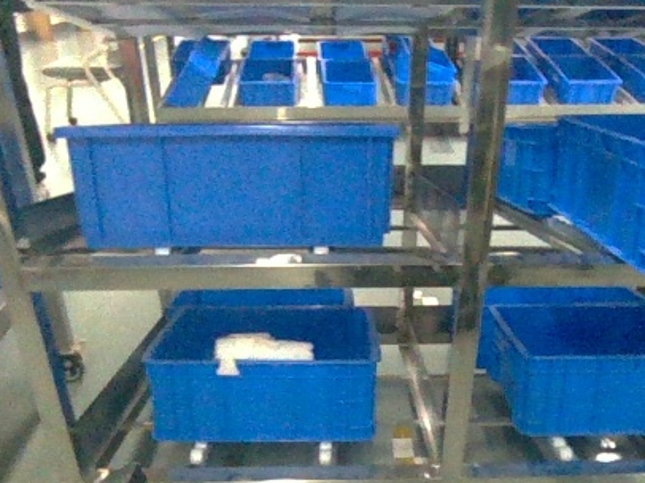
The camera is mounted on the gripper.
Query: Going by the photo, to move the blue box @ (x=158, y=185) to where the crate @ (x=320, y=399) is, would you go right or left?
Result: right
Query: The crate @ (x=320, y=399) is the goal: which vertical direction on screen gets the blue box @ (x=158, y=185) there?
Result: down
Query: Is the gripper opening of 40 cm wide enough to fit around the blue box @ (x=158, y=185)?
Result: Yes.
